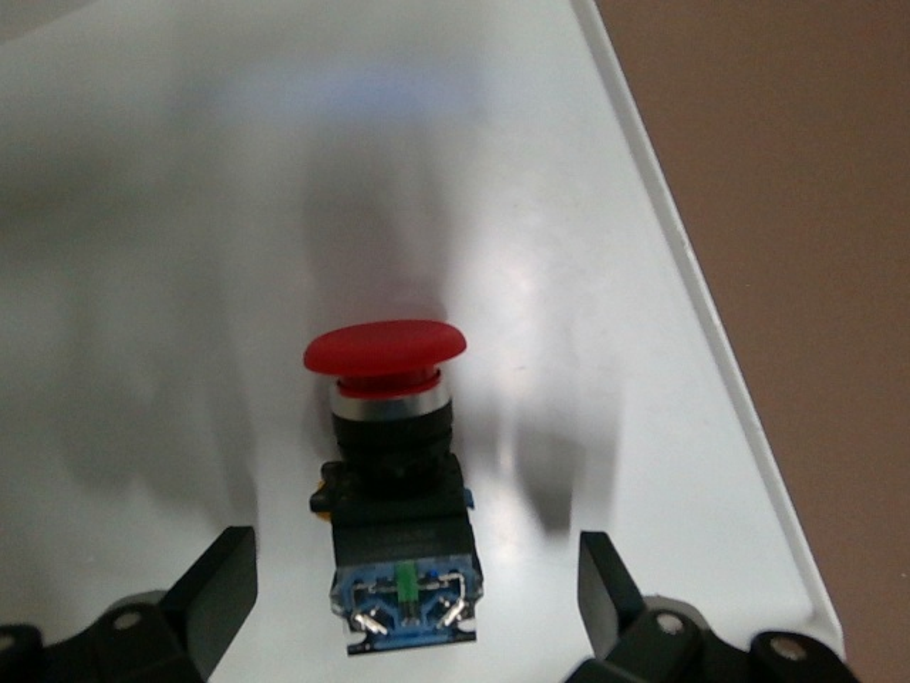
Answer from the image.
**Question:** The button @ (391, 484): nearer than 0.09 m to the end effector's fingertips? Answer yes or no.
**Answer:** yes

